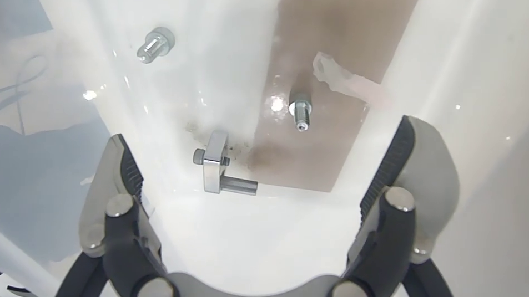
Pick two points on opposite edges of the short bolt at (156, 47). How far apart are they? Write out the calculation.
Real size ≈ 1.2 cm
Edge pixels: (145, 36), (165, 55)
Size in the image = sqrt((165 - 145)^2 + (55 - 36)^2) = 28 px
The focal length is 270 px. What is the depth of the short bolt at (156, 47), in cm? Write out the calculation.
Depth = focal length * real size / size in the image = 270 * 1.2 / 28 = 11.6 cm
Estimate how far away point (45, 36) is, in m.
0.131
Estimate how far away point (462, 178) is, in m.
0.183
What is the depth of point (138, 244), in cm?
7.4
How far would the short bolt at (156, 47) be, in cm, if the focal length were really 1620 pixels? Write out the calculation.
Depth = focal length * real size / size in the image = 1620 * 1.2 / 28 = 69.4 cm
